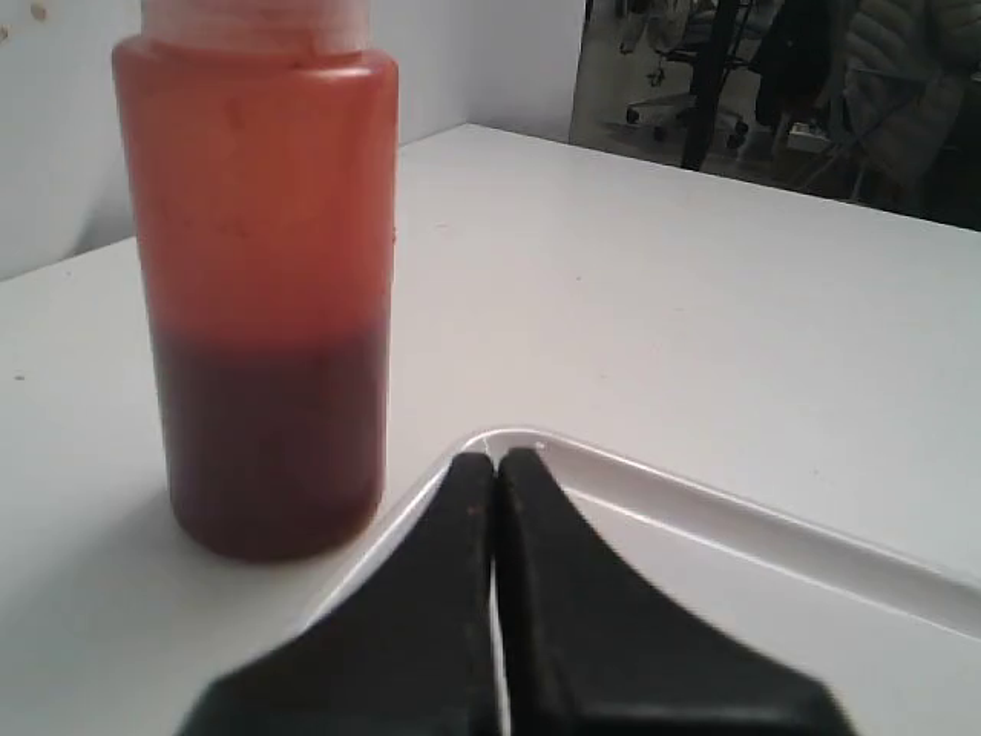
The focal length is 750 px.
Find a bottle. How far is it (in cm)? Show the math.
Position in the image: (262, 290)
Edge pixels: (143, 281), (391, 281)
Size in the image = 391 - 143 = 248 px
True size ≈ 6.8 cm
Depth = focal length · true size / size in the image = 750 · 6.8 / 248 = 20.6 cm
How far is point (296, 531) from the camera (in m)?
0.237
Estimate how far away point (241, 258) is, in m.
0.198
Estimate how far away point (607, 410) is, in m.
0.337
